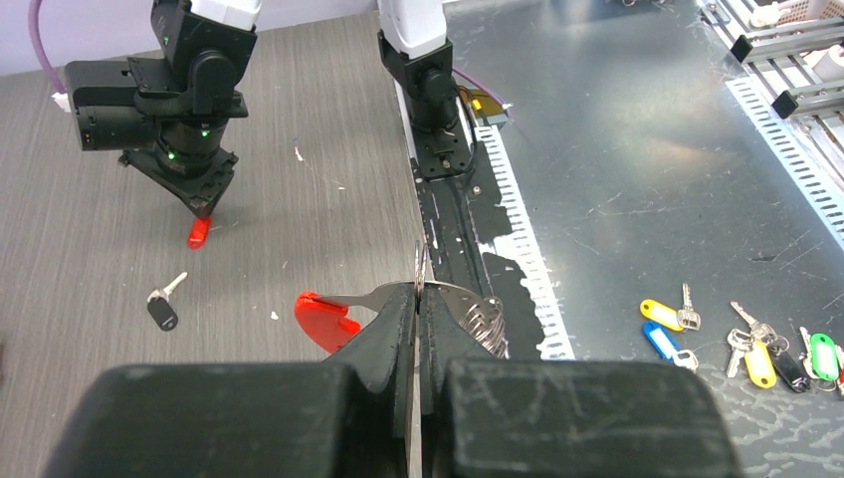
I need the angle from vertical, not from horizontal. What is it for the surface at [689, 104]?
90 deg.
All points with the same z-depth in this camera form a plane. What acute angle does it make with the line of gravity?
63 deg.
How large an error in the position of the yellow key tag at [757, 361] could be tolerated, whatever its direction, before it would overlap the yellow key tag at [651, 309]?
6 cm.
